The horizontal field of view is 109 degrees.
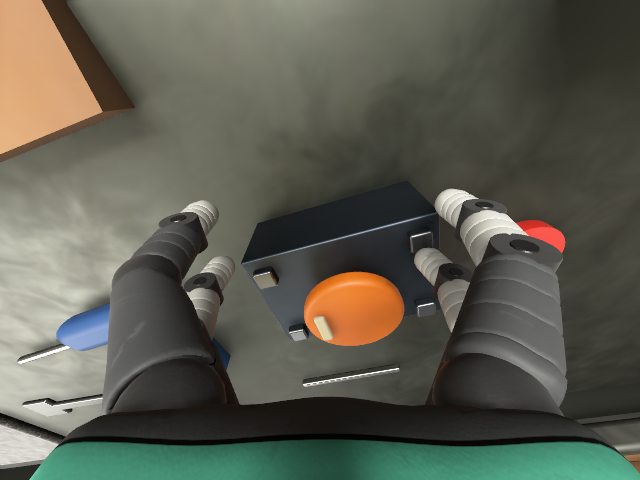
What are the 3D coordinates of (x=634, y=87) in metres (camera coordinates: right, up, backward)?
(0.219, 0.106, -0.160)

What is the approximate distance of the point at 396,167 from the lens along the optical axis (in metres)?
0.19

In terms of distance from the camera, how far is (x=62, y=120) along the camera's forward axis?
0.457 ft

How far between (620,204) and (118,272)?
1.210 ft

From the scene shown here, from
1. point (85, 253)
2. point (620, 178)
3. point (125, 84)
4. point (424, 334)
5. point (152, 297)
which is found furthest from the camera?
point (424, 334)

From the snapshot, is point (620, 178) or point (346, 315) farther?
point (620, 178)

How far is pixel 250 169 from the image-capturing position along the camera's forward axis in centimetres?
18.7

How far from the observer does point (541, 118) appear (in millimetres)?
169

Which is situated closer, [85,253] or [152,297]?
[152,297]

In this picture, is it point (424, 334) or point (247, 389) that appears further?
point (247, 389)

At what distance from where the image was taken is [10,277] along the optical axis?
9.74 inches

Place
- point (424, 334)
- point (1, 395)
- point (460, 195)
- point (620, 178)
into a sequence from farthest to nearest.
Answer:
1. point (1, 395)
2. point (424, 334)
3. point (620, 178)
4. point (460, 195)

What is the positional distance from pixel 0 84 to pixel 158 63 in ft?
0.29

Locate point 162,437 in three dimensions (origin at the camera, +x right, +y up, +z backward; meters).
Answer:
(-0.021, -0.026, -0.030)

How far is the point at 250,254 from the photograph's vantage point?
171 millimetres

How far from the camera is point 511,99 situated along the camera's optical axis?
162 millimetres

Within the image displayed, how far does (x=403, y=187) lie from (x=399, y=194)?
12 millimetres

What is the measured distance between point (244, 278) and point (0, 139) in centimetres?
19.3

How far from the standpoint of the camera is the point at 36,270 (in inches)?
9.55

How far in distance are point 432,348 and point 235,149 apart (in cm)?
36.5

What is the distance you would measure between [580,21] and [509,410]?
9.13 inches

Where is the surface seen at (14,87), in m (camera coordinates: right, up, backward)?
(-0.179, 0.089, -0.134)

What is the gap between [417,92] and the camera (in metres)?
0.16
